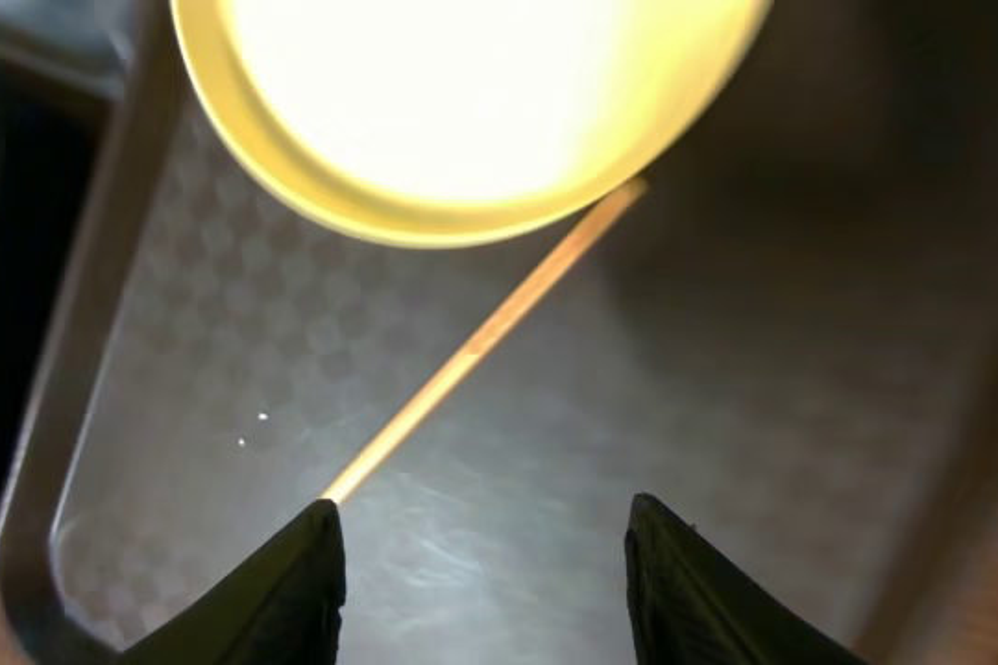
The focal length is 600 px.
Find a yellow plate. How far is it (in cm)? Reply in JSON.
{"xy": [438, 120], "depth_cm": 20.0}
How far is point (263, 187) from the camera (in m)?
0.217
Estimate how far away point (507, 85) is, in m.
0.195
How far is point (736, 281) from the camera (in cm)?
18.5
